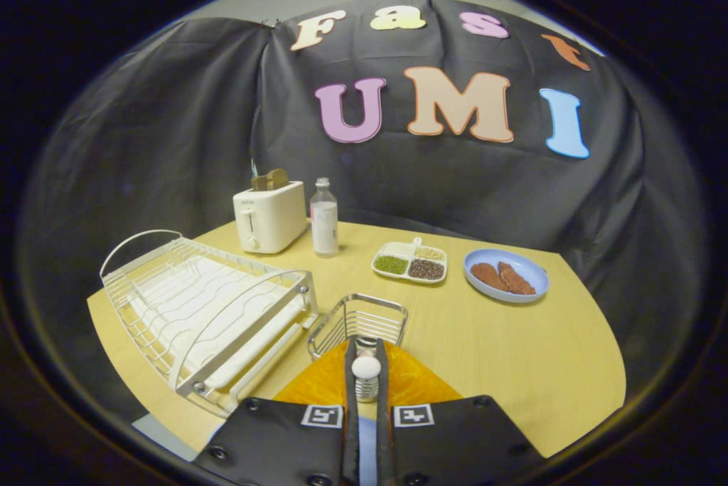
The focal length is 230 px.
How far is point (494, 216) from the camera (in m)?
0.690
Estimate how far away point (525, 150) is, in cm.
55.6
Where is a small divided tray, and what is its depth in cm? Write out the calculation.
Pixel: (413, 251)
Edge pixels: (377, 252), (446, 265)
Apparent span = sqrt((446 - 377)^2 + (265 - 252)^2) = 70 px
Actual span ≈ 16.0 cm
Distance = focal length * actual span / apparent span = 230 * 16.0 / 70 = 52.6 cm
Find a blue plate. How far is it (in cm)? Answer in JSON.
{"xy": [489, 256], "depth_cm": 50.4}
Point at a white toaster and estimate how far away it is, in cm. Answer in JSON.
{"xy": [271, 215], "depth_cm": 50.3}
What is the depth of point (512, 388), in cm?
20.5
